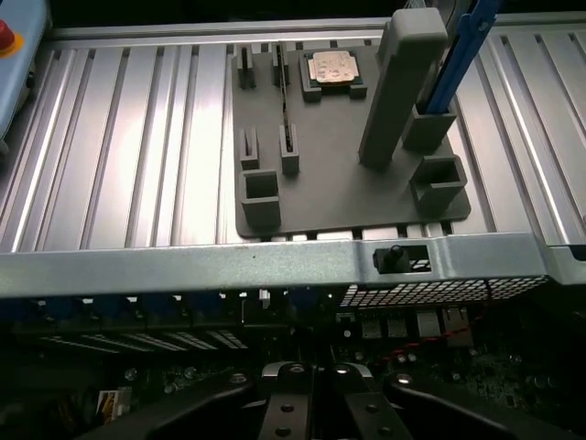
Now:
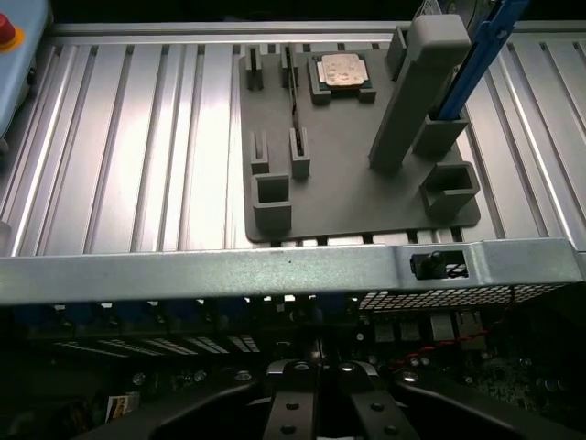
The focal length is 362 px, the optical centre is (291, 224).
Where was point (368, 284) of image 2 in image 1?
[330, 278]
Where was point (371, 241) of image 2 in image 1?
[360, 236]
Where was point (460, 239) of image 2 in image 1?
[449, 233]
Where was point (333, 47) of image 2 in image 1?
[326, 44]
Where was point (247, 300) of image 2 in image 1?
[222, 296]
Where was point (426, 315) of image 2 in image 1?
[412, 312]
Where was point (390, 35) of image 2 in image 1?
[381, 31]
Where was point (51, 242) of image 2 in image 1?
[50, 238]
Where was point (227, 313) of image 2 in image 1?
[201, 309]
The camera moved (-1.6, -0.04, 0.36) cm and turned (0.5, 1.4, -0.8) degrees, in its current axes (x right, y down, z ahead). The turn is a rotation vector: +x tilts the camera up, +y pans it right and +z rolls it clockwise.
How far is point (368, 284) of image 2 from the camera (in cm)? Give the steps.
In image 1: (330, 278)
Lens distortion: small
With the camera's turn undone = (330, 278) rotated by (-0.5, -1.4, 0.8) degrees = (320, 282)
Shift in x = 320 - 368 = -48 px
Pixels from centre = 320 - 291 = 29 px
Depth = (focal length · move right - pixels from centre · move ahead) / shift = (362 · (-1.6) - 29 · 0.36) / (-48) = (-579.2 - 10.44) / (-48) = -589.64 / (-48) = 12.3 cm
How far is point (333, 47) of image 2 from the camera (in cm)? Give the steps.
In image 1: (326, 44)
Lens distortion: small
With the camera's turn undone = (326, 44) rotated by (-0.5, -1.4, 0.8) degrees = (319, 49)
Shift in x = 319 - 333 = -14 px
Pixels from centre = 319 - 291 = 28 px
Depth = (focal length · move right - pixels from centre · move ahead) / shift = (362 · (-1.6) - 28 · 0.36) / (-14) = (-579.2 - 10.08) / (-14) = -589.28 / (-14) = 42.1 cm
